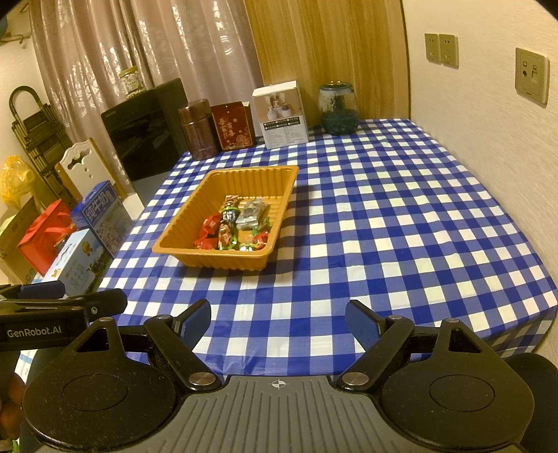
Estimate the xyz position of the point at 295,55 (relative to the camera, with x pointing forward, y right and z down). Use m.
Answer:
(0.689, 0.059, -0.600)

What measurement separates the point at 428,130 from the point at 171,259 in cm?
83.2

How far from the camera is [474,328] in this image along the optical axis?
258mm

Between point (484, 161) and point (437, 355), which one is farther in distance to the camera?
point (484, 161)

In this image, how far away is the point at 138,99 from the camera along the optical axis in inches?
32.74

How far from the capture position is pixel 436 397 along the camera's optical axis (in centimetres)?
4.4

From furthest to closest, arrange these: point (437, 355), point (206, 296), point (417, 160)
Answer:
point (417, 160)
point (206, 296)
point (437, 355)

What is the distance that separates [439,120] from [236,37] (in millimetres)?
1324

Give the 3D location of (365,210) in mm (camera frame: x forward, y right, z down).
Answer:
(480, 168, -59)

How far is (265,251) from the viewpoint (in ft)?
1.187

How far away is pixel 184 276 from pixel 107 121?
3.082 feet

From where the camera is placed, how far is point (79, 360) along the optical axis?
52mm

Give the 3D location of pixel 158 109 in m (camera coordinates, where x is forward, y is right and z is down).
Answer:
(0.870, -0.476, -0.524)

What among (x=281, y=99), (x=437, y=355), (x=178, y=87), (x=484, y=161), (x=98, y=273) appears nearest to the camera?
(x=437, y=355)

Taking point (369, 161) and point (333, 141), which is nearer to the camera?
point (369, 161)

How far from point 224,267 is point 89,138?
1.573 m

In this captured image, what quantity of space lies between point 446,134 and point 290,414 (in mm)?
797

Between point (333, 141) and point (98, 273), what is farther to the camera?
point (98, 273)

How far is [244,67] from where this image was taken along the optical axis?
4.540ft

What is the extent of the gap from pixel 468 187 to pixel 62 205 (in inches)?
63.69

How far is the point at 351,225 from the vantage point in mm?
458

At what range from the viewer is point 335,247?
425mm

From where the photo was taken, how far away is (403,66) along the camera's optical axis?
67.5 centimetres
